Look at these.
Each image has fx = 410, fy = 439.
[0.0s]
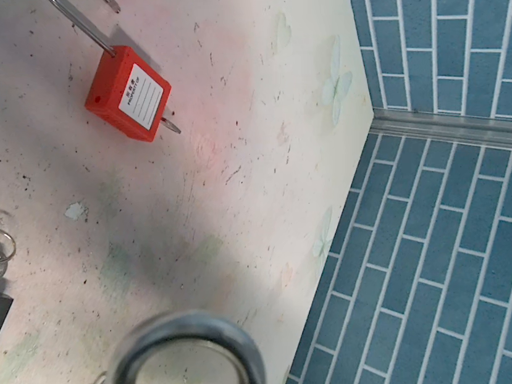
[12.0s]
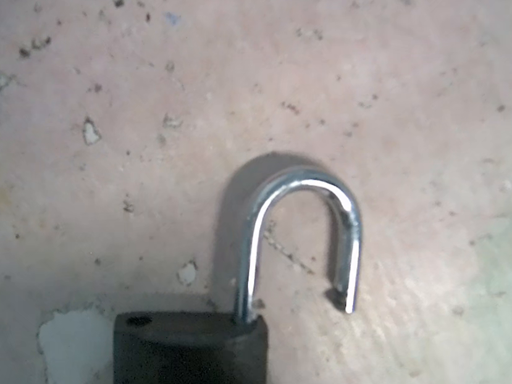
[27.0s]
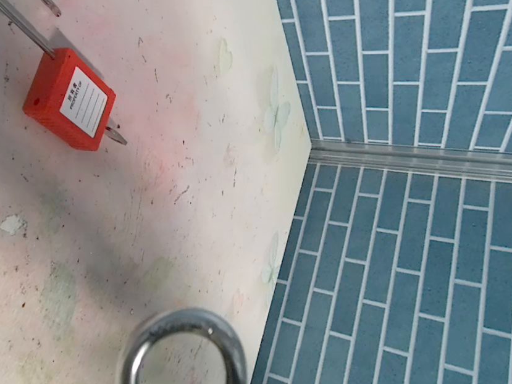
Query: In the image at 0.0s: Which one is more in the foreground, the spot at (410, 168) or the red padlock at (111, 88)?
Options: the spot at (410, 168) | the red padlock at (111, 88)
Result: the red padlock at (111, 88)
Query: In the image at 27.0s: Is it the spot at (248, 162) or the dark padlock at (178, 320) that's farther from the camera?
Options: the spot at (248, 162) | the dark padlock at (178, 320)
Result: the spot at (248, 162)
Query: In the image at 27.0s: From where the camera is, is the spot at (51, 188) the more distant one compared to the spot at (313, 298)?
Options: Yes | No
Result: No
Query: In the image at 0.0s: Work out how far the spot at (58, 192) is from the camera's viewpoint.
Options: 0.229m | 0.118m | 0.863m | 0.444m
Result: 0.229m
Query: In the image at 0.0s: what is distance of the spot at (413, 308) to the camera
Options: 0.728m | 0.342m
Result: 0.728m
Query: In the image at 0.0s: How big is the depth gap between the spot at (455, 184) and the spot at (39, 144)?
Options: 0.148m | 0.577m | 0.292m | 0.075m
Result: 0.577m
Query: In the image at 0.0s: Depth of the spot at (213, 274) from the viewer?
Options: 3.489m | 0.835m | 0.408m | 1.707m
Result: 0.408m
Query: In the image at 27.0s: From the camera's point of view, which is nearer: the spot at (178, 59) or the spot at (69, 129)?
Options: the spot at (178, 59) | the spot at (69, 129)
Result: the spot at (69, 129)
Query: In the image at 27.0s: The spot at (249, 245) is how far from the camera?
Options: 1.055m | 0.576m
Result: 0.576m
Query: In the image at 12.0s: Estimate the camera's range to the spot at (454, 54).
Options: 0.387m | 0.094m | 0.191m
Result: 0.094m
